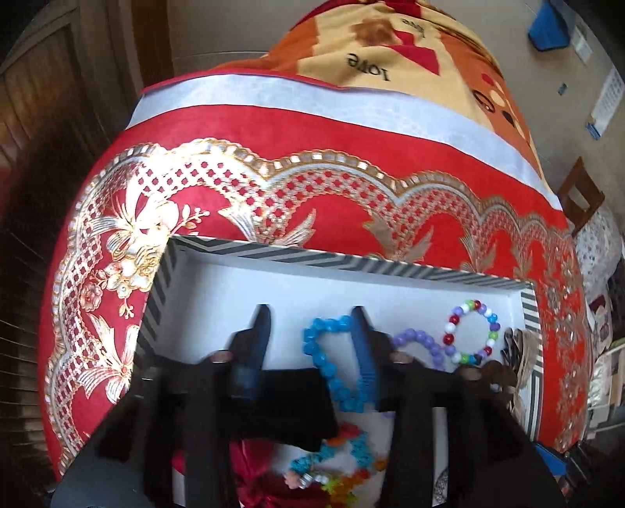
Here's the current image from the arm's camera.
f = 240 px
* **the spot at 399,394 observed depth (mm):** 64
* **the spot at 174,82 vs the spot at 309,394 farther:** spot at 174,82
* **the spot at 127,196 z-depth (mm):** 160
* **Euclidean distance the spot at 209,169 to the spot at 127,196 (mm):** 81
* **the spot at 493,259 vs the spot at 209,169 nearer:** spot at 209,169
